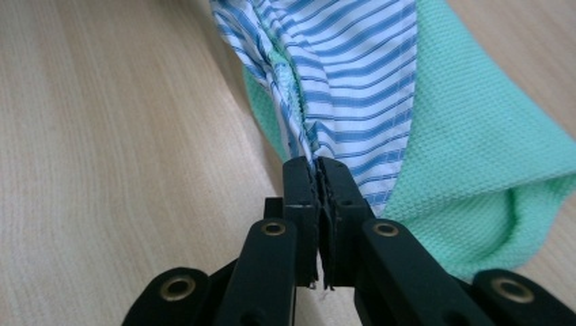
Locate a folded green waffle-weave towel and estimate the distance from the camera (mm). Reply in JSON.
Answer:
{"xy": [476, 163], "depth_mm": 125}

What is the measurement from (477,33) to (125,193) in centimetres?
21.9

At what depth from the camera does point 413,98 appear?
132 mm

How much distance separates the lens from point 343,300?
0.377ft

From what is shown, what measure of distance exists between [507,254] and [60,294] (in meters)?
0.176

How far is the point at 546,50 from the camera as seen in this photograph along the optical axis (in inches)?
7.34

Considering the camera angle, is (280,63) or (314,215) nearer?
(314,215)

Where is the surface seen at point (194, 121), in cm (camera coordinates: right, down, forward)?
(-4.3, -1.9, 13.7)

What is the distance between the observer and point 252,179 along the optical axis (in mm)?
129

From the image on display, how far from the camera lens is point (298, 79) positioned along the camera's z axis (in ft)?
0.374

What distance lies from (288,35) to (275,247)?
99mm

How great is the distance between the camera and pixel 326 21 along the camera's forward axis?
13.7 centimetres

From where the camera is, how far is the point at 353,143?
11.4cm

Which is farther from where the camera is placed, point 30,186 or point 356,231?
point 30,186

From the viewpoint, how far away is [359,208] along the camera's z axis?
75 mm

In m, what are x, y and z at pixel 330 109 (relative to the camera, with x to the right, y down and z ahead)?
(0.017, -0.021, 0.116)

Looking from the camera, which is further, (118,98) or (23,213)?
(118,98)

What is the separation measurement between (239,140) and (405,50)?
0.086 m
